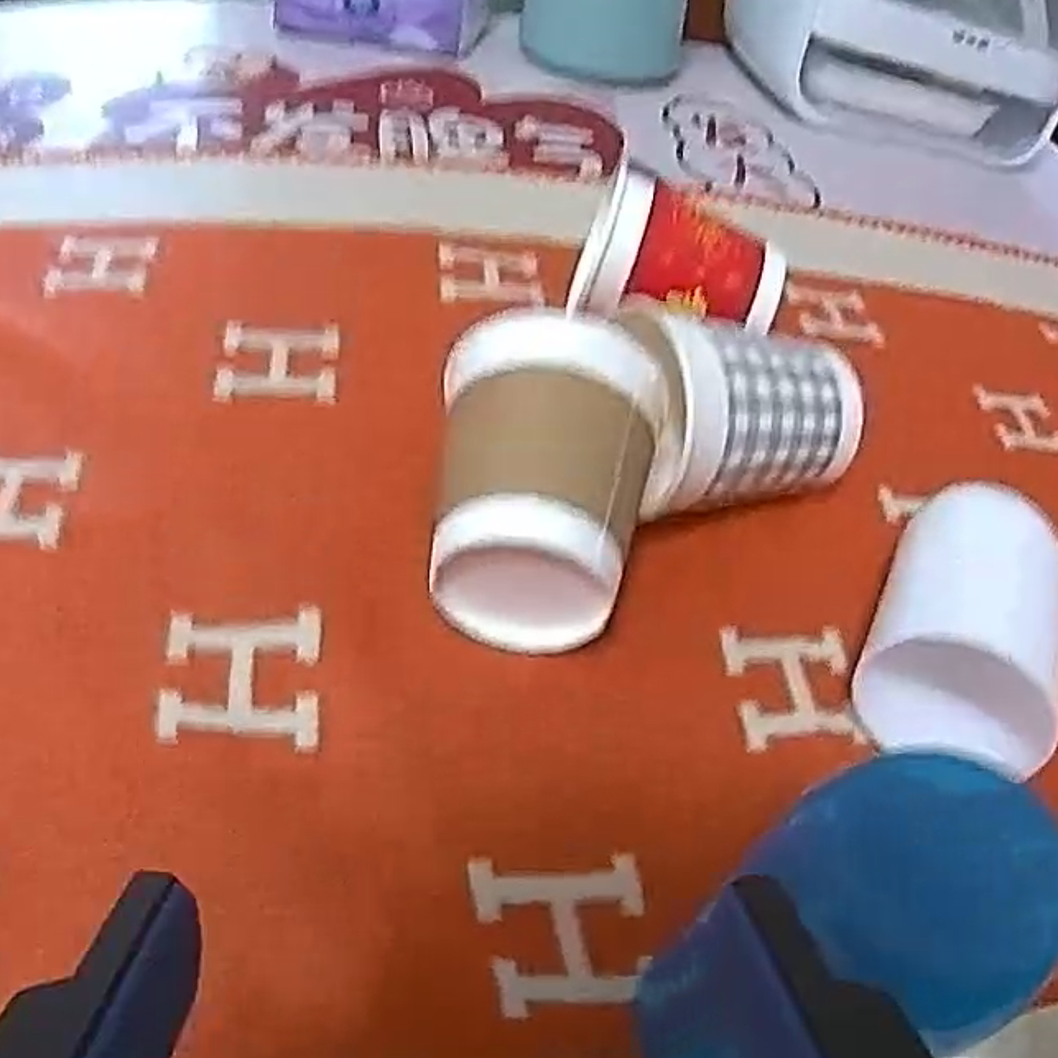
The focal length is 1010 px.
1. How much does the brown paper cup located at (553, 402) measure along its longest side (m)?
Around 0.105m.
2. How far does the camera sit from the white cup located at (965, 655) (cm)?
Around 26.7cm.
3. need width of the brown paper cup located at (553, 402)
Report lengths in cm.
Around 6.0cm.
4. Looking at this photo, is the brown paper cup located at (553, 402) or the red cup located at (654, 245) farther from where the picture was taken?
The red cup.
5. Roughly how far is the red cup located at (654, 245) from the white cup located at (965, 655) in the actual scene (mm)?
Around 204mm.
